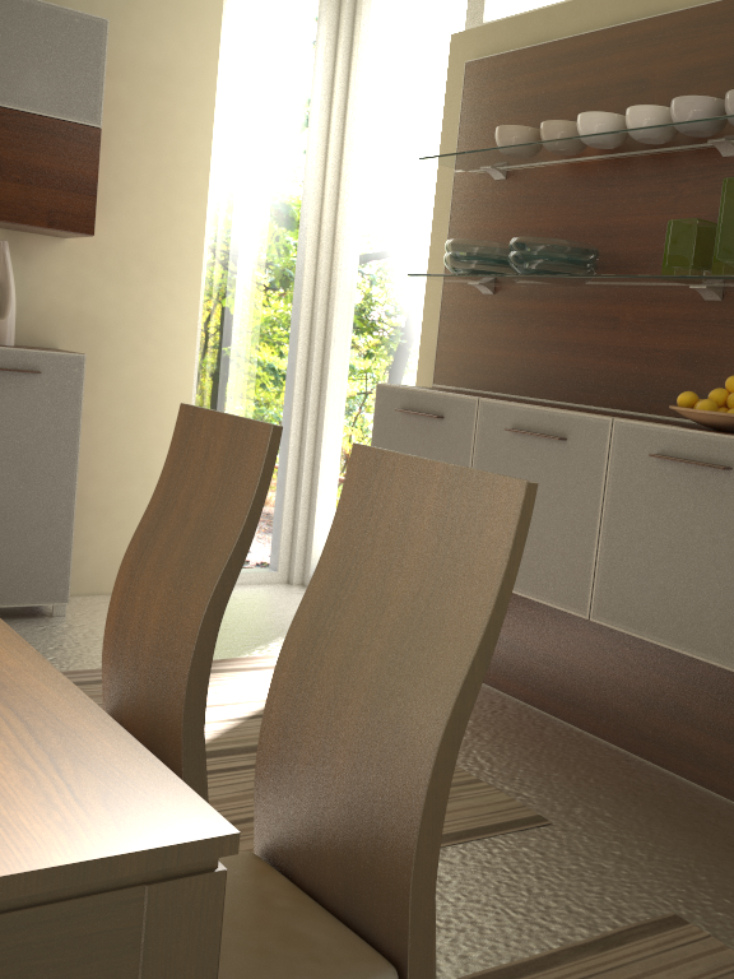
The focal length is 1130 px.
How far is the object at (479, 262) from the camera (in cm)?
385.1
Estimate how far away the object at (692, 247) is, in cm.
313.0
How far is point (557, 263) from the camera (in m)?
3.551
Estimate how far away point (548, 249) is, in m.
3.546
